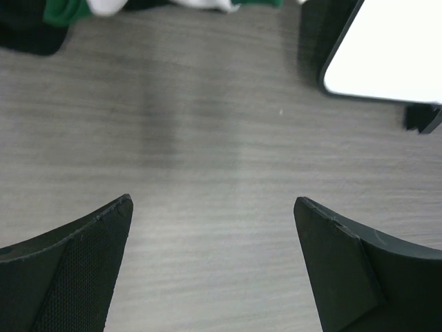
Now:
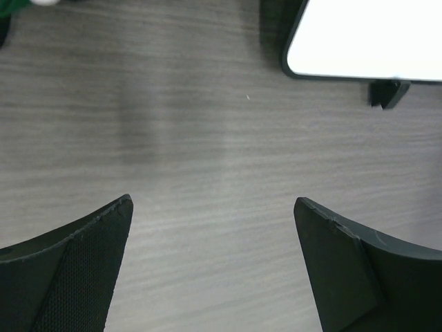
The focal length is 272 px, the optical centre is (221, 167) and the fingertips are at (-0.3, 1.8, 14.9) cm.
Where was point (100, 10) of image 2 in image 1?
[149, 21]
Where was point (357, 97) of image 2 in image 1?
[392, 120]
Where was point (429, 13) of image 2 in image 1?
out of view
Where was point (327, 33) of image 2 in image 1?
[368, 54]
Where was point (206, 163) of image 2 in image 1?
[233, 174]
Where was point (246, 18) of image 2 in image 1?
[285, 35]
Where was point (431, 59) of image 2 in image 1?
out of view
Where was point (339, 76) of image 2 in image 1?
[376, 97]
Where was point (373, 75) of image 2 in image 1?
[411, 98]
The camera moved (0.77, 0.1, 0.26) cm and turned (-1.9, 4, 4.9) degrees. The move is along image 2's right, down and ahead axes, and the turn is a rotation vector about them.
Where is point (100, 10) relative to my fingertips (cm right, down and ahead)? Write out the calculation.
Same point in image 1: (149, 21)
Lens distortion: small
Corrected for the turn = (149, 21) rotated by (1.9, -4, -4.9) degrees = (113, 13)
Parallax in x = 113 − 100 = 13 px
Pixels from centre = 113 − 221 = -108 px
Depth = (focal length × move right − pixels from centre × move ahead) / parallax = (272 × 0.77 − (-108) × 0.26) / 13 = (209.44 − (-28.08)) / 13 = 237.52 / 13 = 18.3 cm
Right of the camera = (x − centre x) × depth / focal length = (100 − 221) × 18.3 / 272 = -8.1 cm
Down from the camera = (y − centre y) × depth / focal length = (10 − 167) × 18.3 / 272 = -10.6 cm
From the fingertips = (right, down, depth) − fingertips = (-8.1, -10.6, 18.3) − (-0.3, 1.8, 14.9) = (-7.8, -12.4, 3.4) cm
If I closed now, would that point be between the fingertips? no
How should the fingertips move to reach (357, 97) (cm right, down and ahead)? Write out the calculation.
Same point in image 1: (392, 120)
Lens distortion: small
Corrected for the turn = (392, 120) rotated by (1.9, -4, -4.9) degrees = (363, 99)
Parallax in x = 363 − 357 = 6 px, too small to triangulate
Estimated depth ≈ 28.2 cm
Right of the camera = (x − centre x) × depth / focal length = (357 − 221) × 28.2 / 272 = 14.1 cm
Down from the camera = (y − centre y) × depth / focal length = (97 − 167) × 28.2 / 272 = -7.3 cm
From the fingertips = (right, down, depth) − fingertips = (14.1, -7.3, 28.2) − (-0.3, 1.8, 14.9) = (14.4, -9.1, 13.3) cm
If I closed now, would that point be between the fingertips? no
